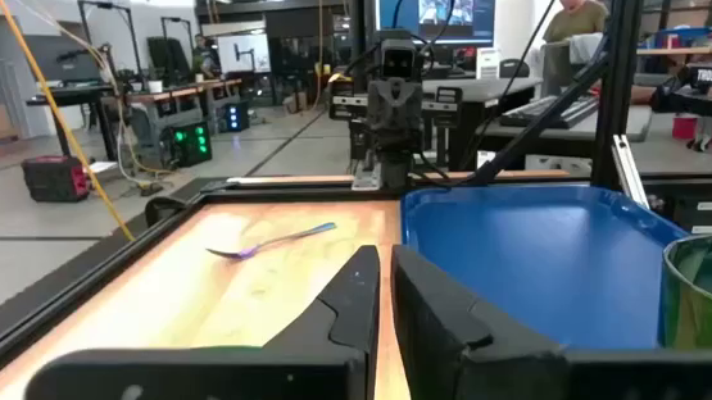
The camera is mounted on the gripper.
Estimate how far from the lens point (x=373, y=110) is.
The depth is 22.1 in.
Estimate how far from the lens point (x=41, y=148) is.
The depth is 199.2 in.
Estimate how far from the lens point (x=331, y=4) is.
The depth is 202.8 in.
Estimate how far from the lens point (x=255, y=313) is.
The depth is 17.2 in.
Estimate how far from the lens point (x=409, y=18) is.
The depth is 44.7 in.
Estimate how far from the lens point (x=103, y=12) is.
The depth is 192.0 in.
